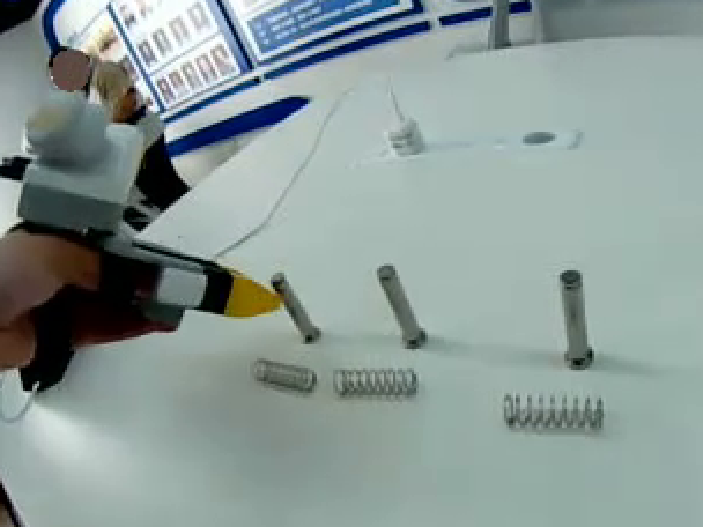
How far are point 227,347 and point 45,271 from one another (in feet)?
0.664

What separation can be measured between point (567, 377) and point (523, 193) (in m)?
0.226

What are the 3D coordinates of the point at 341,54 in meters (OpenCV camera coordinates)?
(-0.066, -1.181, 2.561)

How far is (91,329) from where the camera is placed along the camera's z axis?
0.872 ft

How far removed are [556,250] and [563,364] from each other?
113 mm

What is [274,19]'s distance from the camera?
2602mm

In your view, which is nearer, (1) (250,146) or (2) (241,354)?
(2) (241,354)

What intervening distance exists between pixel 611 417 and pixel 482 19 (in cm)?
224.8

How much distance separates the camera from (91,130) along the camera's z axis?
0.226 metres

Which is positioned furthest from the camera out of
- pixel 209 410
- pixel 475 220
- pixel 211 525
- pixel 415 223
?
pixel 415 223

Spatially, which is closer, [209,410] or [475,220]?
[209,410]

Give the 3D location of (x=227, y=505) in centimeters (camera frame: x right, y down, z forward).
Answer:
(-7.5, 14.0, 25.6)

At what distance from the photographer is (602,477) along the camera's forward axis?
18.3 cm

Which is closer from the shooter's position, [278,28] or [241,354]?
[241,354]

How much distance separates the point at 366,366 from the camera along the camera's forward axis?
1.021ft

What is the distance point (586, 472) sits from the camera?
0.189m

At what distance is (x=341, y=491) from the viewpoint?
23.6cm

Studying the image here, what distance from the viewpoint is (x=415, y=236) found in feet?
1.404

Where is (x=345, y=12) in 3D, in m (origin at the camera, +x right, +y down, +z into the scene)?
(-0.042, -1.352, 2.366)

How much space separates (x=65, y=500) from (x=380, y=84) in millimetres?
1020

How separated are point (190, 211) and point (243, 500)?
0.641 metres

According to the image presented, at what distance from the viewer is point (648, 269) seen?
281mm

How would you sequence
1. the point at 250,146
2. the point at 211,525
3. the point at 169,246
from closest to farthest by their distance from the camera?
1. the point at 211,525
2. the point at 169,246
3. the point at 250,146
